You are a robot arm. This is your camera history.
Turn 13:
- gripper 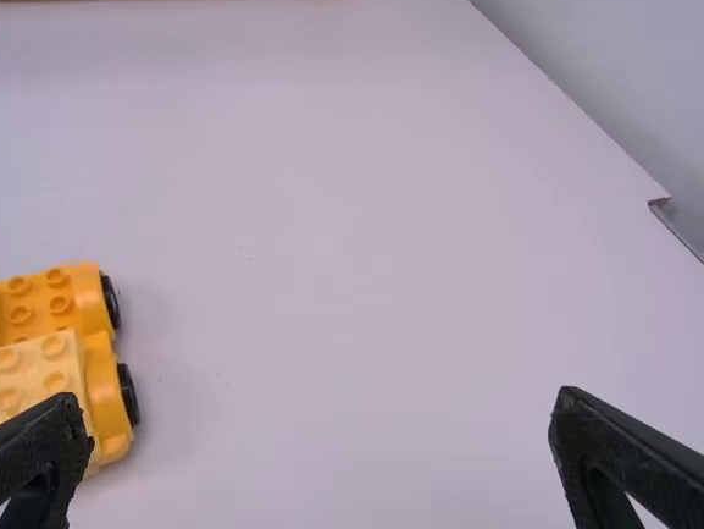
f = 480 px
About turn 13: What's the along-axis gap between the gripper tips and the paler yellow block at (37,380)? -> 6.5 centimeters
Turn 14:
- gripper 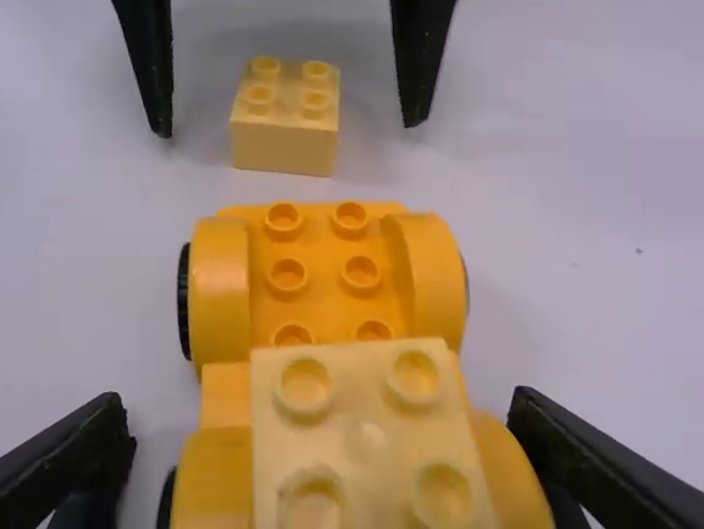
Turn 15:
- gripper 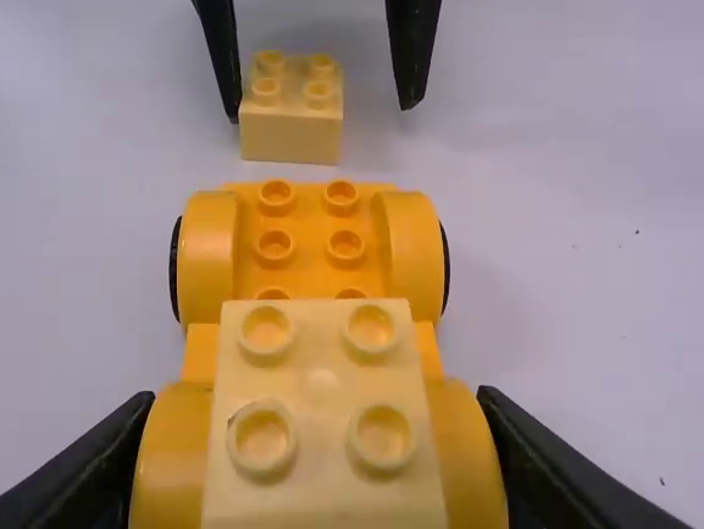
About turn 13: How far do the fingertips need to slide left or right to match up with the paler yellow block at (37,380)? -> Left by 10.4 centimeters
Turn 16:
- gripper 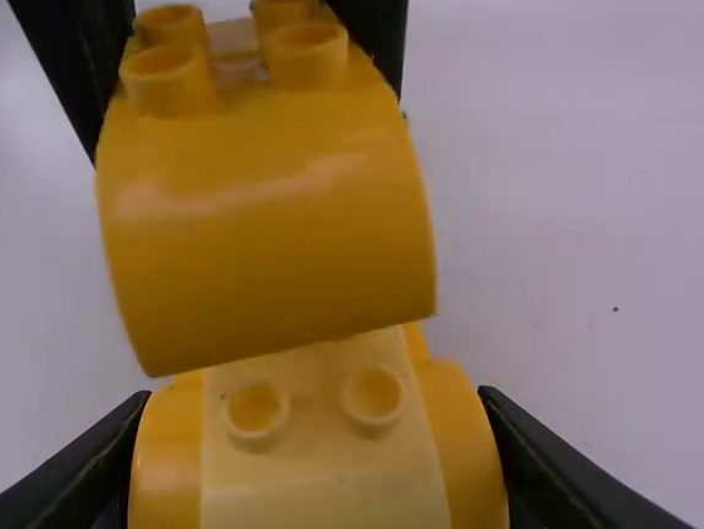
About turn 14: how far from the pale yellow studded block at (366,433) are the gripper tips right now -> 3.0 centimeters
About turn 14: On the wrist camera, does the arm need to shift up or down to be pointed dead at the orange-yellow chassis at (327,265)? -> Up
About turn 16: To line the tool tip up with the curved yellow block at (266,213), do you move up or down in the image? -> Up
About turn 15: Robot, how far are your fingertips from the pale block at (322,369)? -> 2.7 centimeters
